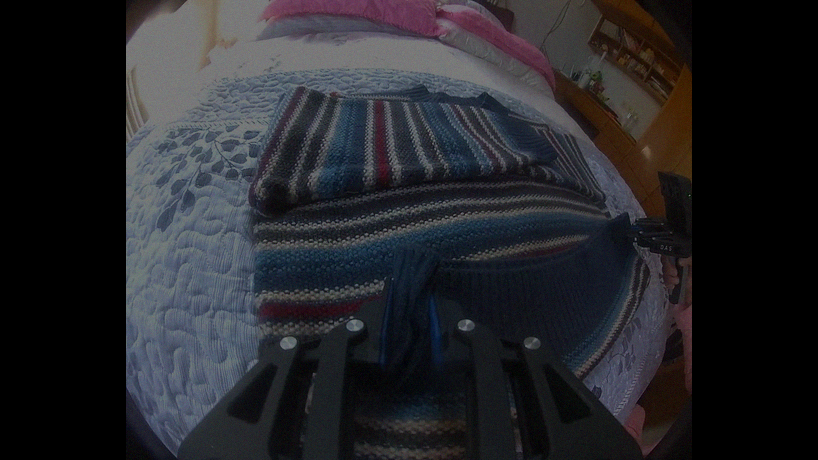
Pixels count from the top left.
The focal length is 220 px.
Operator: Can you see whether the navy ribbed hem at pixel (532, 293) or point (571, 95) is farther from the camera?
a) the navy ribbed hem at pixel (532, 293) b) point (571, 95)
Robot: b)
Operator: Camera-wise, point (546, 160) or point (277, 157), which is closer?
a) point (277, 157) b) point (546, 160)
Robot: a)
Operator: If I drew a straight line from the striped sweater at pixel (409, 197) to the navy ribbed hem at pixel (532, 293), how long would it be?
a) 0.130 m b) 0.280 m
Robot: a)
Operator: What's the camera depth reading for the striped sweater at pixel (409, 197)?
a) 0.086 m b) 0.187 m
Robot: b)
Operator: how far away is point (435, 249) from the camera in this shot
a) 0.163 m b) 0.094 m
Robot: a)
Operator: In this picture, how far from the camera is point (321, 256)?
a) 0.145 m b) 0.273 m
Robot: a)
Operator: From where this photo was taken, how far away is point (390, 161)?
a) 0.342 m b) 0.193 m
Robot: b)
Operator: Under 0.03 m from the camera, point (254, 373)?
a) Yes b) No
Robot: b)
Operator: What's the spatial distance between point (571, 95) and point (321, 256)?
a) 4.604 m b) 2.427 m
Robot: b)
